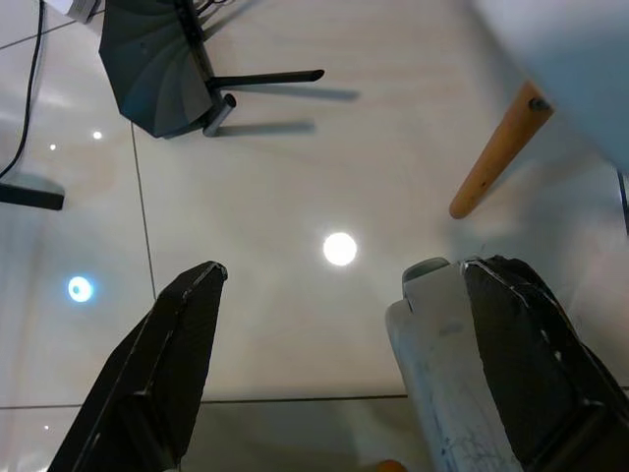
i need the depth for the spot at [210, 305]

9.7 cm.

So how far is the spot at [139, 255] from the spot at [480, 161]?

56.8 cm.

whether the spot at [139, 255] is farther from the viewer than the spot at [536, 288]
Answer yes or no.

Yes.

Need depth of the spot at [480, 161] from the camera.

36.7 cm.

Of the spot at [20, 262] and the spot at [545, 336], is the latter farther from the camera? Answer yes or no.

No.

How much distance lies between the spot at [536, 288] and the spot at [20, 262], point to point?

93.8 cm.

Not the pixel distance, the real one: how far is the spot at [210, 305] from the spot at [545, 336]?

7.2 cm.

